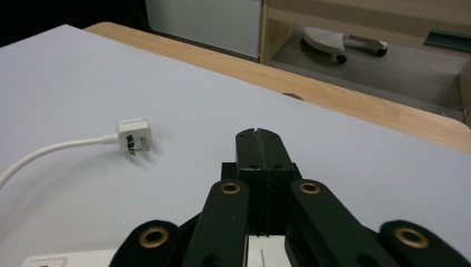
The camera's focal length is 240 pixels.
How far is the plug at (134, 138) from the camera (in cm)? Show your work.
Real size ≈ 3.5 cm
Edges: (132, 120), (136, 150)
Size in the image = √((136 - 132)² + (150 - 120)²) = 30 px
Distance = focal length · real size / size in the image = 240 · 3.5 / 30 = 28.0 cm
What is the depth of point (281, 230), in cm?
8.1
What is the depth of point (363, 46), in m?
1.760
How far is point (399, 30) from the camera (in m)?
1.090
